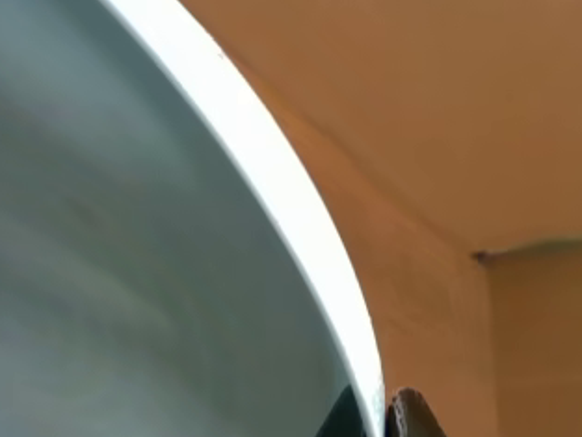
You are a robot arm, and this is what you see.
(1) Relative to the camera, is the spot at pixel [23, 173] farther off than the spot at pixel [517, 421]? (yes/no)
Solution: No.
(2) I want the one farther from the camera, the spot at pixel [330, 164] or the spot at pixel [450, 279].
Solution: The spot at pixel [450, 279].
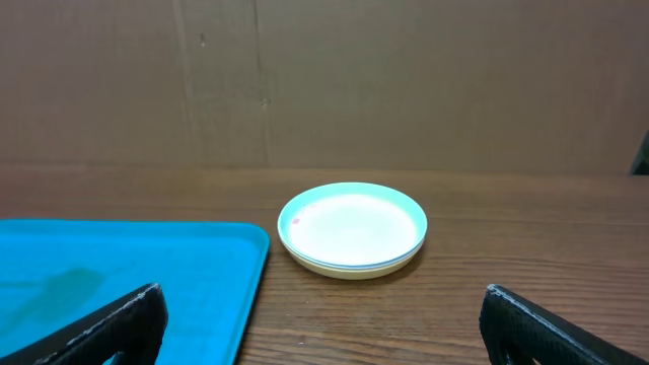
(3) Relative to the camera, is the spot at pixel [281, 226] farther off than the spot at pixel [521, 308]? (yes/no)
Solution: Yes.
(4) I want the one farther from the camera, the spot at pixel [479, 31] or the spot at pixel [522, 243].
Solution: The spot at pixel [479, 31].
